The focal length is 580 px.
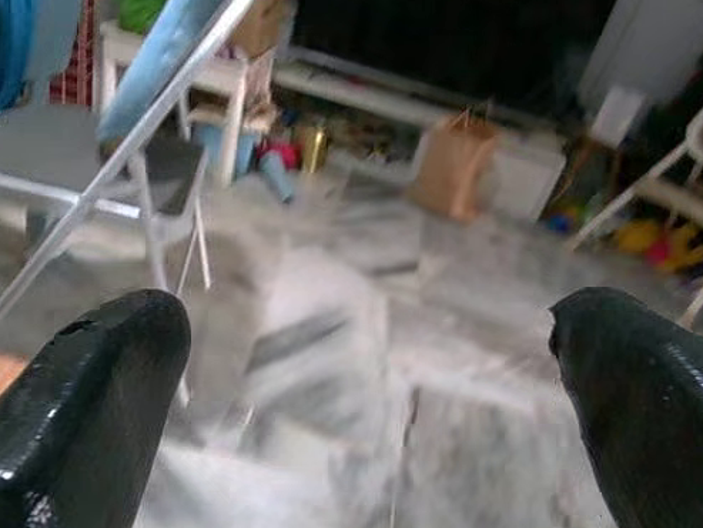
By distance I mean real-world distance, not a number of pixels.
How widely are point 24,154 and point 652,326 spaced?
3.408 feet

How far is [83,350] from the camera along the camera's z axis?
0.228 feet

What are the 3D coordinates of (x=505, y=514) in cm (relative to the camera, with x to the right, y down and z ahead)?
(28.6, 46.7, 107.6)

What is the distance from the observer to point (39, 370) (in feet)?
0.22

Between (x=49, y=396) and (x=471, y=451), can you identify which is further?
(x=471, y=451)

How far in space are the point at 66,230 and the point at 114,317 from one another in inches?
35.13

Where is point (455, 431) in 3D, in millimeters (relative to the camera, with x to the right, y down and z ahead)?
(220, 357, 1231)

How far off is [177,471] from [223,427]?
12.7cm

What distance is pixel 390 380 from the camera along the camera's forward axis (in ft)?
4.33

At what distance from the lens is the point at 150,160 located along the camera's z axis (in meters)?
1.05

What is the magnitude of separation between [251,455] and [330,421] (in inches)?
7.35

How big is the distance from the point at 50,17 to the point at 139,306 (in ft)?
4.02

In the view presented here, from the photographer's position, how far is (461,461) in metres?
1.16

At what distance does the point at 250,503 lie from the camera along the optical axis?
0.96 meters

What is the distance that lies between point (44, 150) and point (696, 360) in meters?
1.06

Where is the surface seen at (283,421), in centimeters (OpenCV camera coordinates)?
(-13.5, 31.0, 112.5)

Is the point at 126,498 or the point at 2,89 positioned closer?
the point at 126,498

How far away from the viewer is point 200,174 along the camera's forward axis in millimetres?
1083

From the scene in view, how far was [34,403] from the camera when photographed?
0.06 m

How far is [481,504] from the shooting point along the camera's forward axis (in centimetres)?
108.3

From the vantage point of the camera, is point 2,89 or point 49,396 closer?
point 49,396
